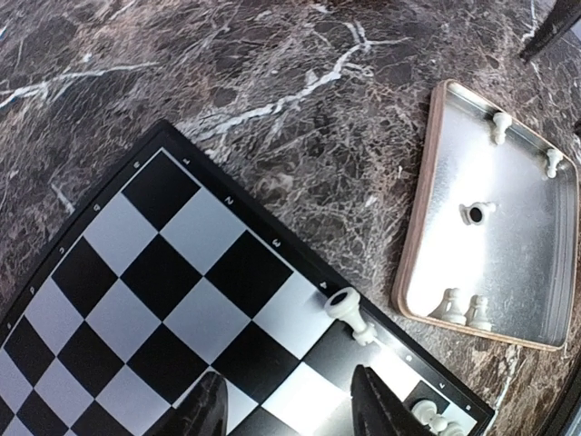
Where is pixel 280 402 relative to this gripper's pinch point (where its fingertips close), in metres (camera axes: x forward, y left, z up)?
(0.046, 0.004, -0.038)

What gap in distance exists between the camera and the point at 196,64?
18.6 cm

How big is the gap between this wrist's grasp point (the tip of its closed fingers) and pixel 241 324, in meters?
0.057

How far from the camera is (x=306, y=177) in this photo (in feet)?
0.587

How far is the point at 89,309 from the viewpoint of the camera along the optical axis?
0.136 metres

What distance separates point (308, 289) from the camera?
151 millimetres

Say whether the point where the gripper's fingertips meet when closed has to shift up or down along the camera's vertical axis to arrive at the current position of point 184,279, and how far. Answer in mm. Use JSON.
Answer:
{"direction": "up", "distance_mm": 25}

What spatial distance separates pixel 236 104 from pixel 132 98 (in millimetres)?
70

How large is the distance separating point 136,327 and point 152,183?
7.4 cm

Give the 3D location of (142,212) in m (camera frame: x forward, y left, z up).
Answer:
(0.149, 0.072, 0.004)

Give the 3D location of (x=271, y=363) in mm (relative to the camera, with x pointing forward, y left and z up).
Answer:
(142, 5, -71)

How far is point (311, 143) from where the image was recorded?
18.3cm

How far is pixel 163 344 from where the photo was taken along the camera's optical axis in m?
0.138

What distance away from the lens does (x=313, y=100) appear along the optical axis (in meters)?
0.189

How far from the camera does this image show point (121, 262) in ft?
0.470

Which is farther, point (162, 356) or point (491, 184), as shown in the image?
point (491, 184)

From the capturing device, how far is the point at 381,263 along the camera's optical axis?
0.175 m

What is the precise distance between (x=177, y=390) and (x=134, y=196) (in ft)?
0.333

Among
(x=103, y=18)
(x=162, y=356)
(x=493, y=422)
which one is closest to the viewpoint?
(x=162, y=356)

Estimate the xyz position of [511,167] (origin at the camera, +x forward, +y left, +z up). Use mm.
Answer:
(198, -181, 41)

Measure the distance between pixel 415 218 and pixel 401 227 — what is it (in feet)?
0.036

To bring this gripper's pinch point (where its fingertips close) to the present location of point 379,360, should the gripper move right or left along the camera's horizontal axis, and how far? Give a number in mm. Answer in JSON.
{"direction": "right", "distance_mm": 48}

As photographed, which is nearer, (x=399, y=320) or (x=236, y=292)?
(x=236, y=292)

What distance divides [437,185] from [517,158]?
0.095 metres

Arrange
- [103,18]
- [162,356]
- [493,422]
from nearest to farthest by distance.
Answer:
[162,356], [493,422], [103,18]

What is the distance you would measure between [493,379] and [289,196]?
19.5 centimetres

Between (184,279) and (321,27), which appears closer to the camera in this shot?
(184,279)
